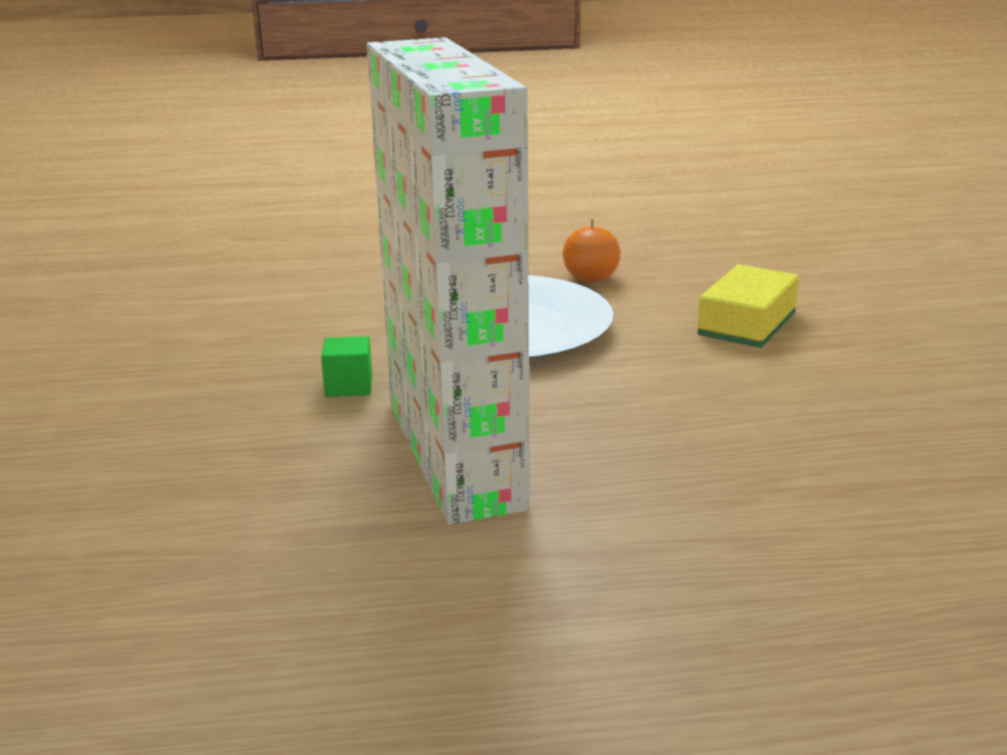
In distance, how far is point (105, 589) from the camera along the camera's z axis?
727mm

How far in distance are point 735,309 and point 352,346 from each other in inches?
13.85

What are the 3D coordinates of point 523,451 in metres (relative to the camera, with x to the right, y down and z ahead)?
(0.014, 0.051, 0.780)

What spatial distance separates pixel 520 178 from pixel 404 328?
7.35 inches

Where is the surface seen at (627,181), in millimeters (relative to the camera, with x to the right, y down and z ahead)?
(169, -267, 1545)

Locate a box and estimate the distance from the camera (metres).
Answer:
[455,268], 0.708 metres

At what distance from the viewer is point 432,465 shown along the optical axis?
0.812m

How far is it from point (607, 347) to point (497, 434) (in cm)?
30.9

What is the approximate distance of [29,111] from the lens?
6.545 feet

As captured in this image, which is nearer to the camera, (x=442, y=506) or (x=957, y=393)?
(x=442, y=506)

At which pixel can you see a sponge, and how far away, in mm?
(747, 305), 1036 mm

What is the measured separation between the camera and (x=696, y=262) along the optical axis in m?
1.252

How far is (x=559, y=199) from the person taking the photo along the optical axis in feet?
4.842

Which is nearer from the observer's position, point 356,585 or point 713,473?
point 356,585

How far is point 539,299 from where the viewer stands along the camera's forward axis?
114.4 cm

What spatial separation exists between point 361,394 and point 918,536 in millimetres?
459

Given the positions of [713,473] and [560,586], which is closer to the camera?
[560,586]

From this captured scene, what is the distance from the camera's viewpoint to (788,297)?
108.4 centimetres

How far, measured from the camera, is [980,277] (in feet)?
3.933
